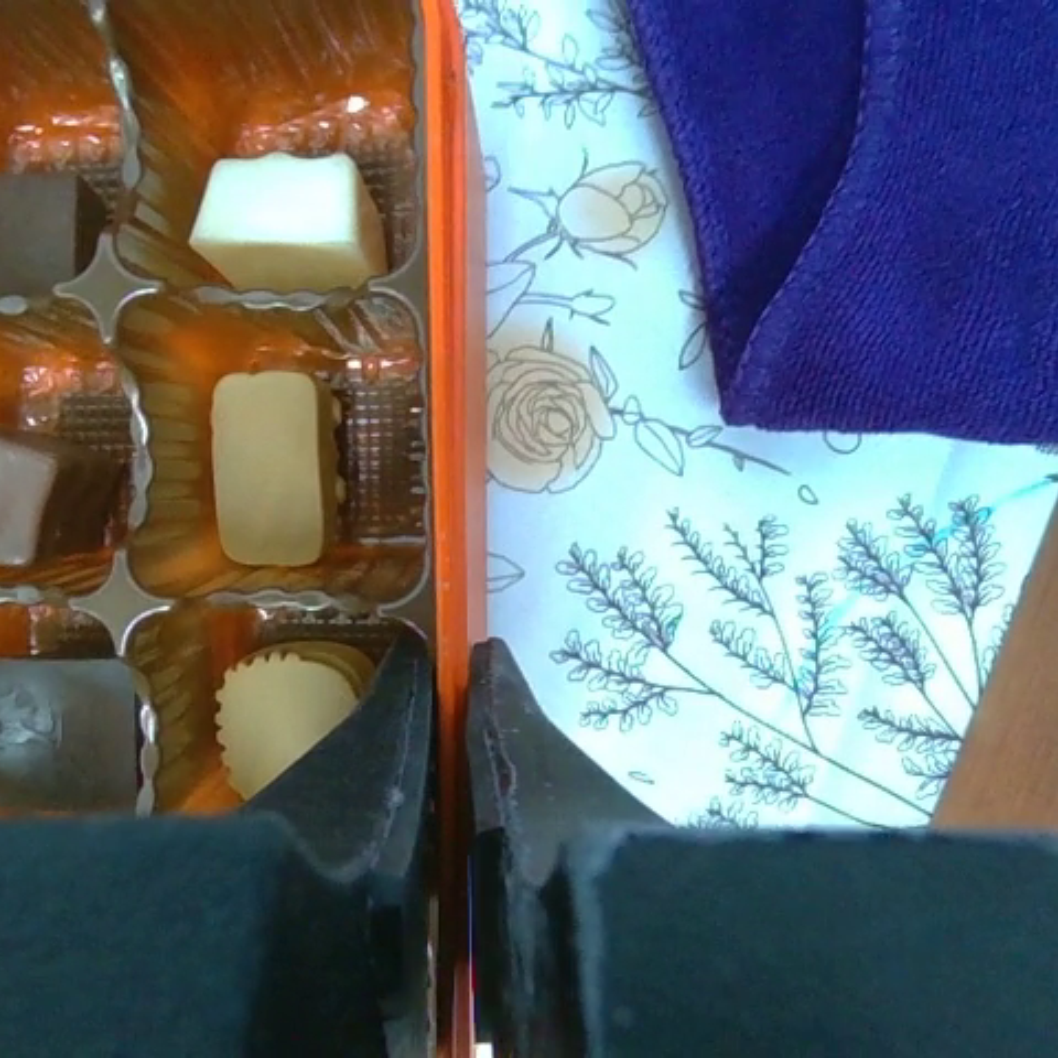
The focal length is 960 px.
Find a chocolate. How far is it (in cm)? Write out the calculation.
Position in the image: (38, 214)
Endpoints: (36, 173), (36, 294)
Size in the image = 294 - 173 = 121 px
Real size ≈ 2.0 cm
Depth = focal length × real size / size in the image = 960 × 2.0 / 121 = 15.9 cm
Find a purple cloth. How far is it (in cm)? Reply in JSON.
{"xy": [1010, 186], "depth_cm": 13.5}
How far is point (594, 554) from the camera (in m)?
0.176
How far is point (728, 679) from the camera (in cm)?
17.6
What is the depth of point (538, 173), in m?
0.170
